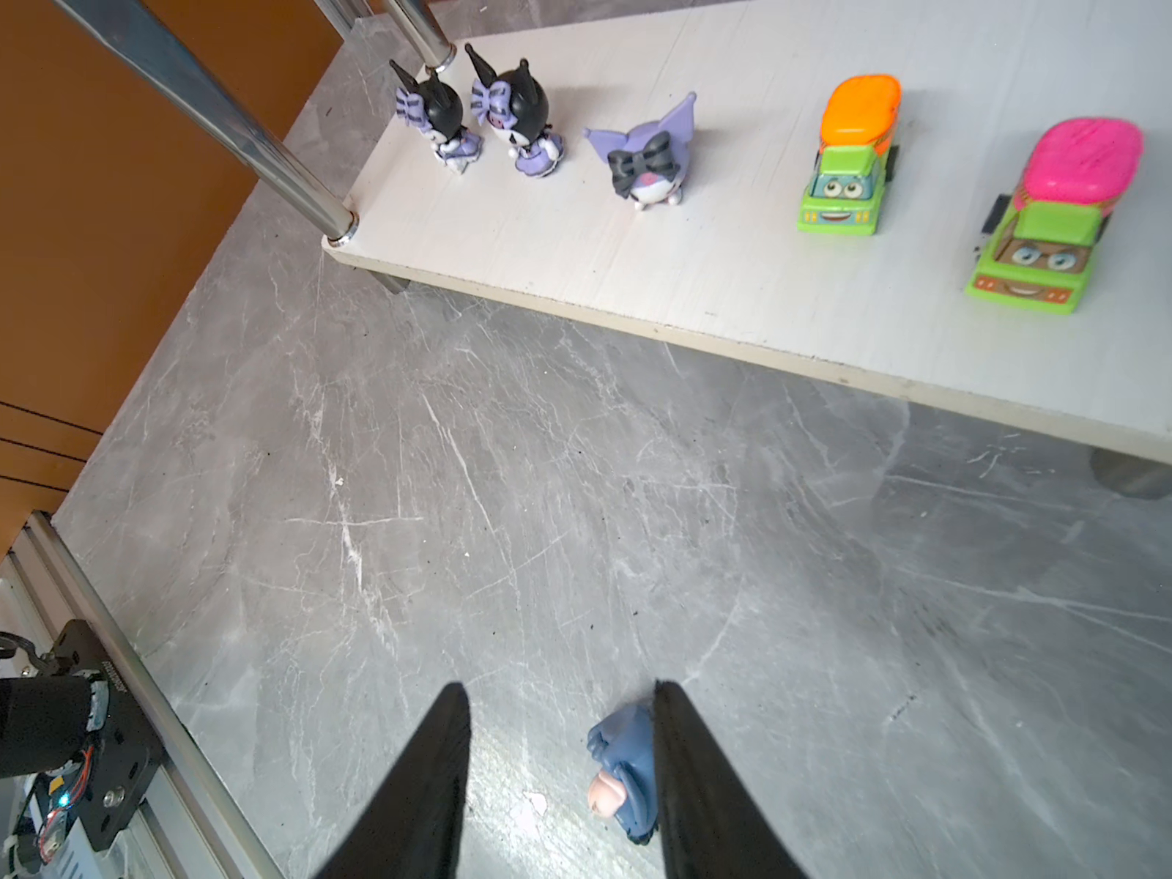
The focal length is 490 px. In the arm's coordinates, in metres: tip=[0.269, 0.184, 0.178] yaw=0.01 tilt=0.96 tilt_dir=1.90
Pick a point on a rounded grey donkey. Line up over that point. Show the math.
Rounded grey donkey: at (623, 767)
Where the gripper would land: (708, 688)
Error right in the picture ~ -0.034 m
Error up in the picture ~ -0.029 m
Picture right, in the arm's axes = (cos(yaw), sin(yaw)) = (cos(0.01), sin(0.01)) = (1.000, 0.010)
Picture up, in the arm's axes = (-sin(yaw), cos(yaw)) = (-0.010, 1.000)
Move = error right * picture right + error up * picture up = -0.034 * (1.000, 0.010) + (-0.029) * (-0.010, 1.000) = (-0.034, -0.029) m
Target = tip + move = (0.269, 0.184) + (-0.034, -0.029) = (0.235, 0.155) m
Length of the move = sqrt((-0.034)**2 + (-0.029)**2) = 0.045 m
Lined up before moving (within 0.02 m)? 0.045 >= 0.02, so no
